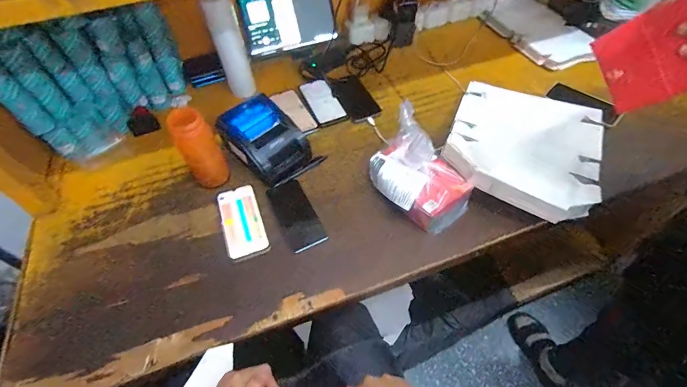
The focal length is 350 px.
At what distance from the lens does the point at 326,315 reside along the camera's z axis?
2.061 feet

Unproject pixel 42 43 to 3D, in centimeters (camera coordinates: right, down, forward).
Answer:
(-60.2, -30.0, 70.3)

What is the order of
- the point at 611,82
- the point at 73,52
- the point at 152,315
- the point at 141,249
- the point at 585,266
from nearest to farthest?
1. the point at 611,82
2. the point at 152,315
3. the point at 141,249
4. the point at 73,52
5. the point at 585,266

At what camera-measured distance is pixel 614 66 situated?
0.486m

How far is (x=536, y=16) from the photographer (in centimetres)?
107.9

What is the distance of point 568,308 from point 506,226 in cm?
66.0

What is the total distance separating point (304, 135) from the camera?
76.5 cm

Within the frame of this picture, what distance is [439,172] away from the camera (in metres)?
0.667

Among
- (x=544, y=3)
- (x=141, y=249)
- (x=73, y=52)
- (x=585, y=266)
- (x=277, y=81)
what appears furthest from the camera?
(x=585, y=266)

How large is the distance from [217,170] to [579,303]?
1.230 metres

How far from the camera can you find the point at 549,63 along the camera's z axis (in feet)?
3.140

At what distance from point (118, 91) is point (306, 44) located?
499 mm

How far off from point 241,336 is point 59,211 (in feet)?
1.668

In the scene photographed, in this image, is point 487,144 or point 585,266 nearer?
point 487,144

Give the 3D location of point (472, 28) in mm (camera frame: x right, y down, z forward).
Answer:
(397, -508, 1078)

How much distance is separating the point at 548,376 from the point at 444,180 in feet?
3.092

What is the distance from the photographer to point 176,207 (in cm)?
73.9

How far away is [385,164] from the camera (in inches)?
27.07

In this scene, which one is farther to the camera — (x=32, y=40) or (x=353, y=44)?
(x=353, y=44)

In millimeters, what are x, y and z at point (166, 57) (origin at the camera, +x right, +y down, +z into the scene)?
(-443, -341, 881)

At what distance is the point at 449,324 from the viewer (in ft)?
4.021

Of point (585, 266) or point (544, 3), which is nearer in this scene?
point (544, 3)

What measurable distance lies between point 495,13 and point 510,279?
2.902ft
